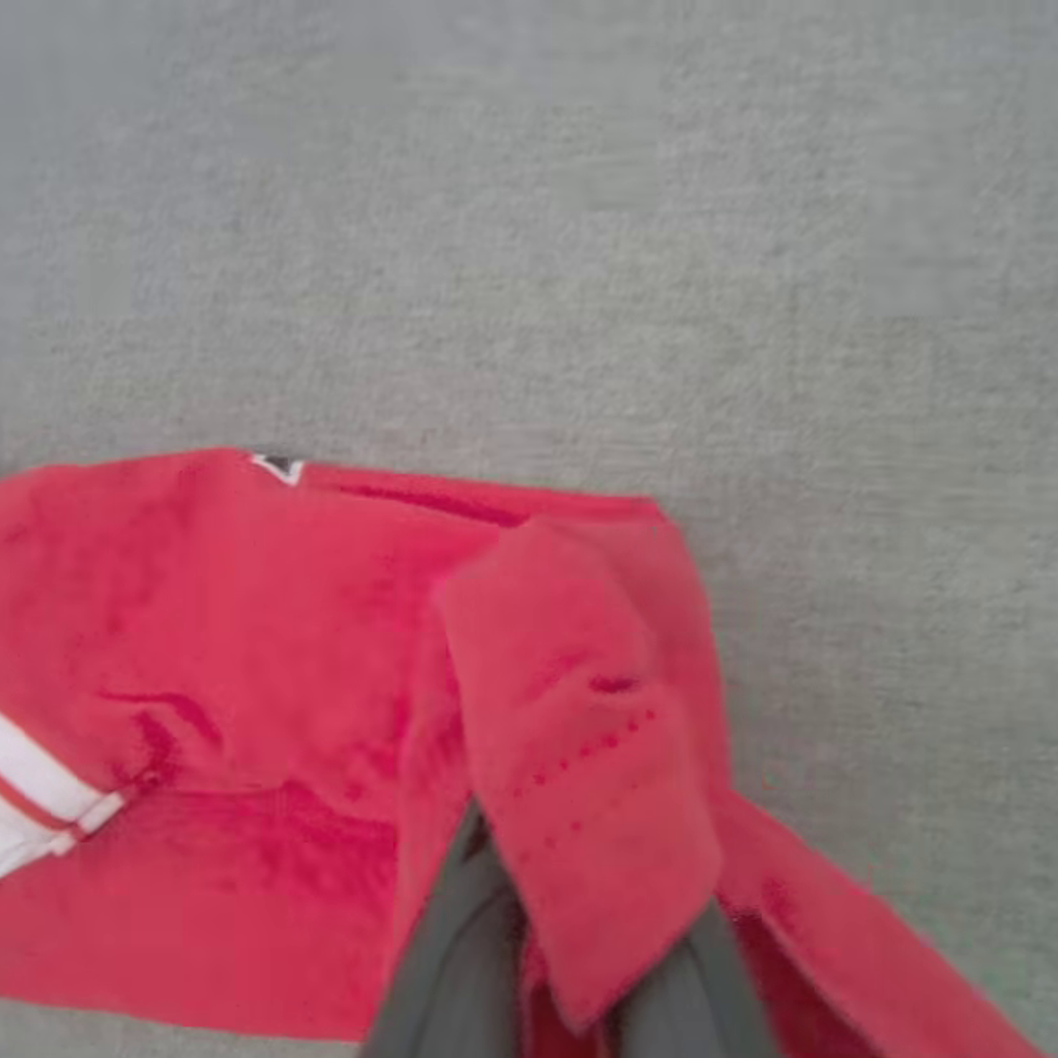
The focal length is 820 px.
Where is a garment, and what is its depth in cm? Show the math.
Location: (116, 701)
Edges: (346, 1037), (411, 478)
Apparent size = √((411 − 346)² + (1037 − 478)²) = 563 px
True size ≈ 13.1 cm
Depth = focal length × true size ÷ apparent size = 820 × 13.1 ÷ 563 = 19.1 cm
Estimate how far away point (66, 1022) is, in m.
0.222
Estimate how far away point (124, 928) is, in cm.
20.4
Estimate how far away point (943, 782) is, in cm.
16.2
